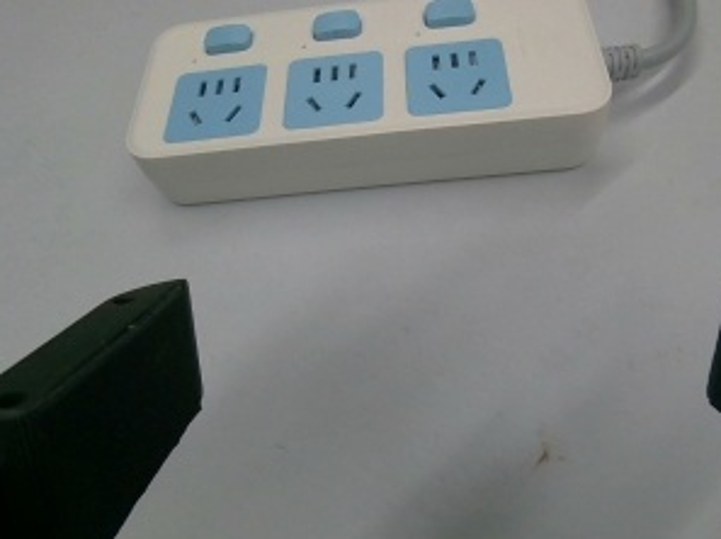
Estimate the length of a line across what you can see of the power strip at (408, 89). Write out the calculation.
Real size ≈ 16.2 cm
Endpoints: (134, 116), (606, 71)
Size in the image = √((606 - 134)² + (116 - 71)²) = 474 px
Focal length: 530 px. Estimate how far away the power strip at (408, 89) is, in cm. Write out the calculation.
Depth = focal length × real size / size in the image = 530 × 16.2 / 474 = 18.1 cm
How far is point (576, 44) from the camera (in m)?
0.178
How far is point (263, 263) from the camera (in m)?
0.187
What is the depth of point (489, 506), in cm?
14.5
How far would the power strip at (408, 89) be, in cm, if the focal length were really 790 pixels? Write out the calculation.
Depth = focal length × real size / size in the image = 790 × 16.2 / 474 = 27.0 cm
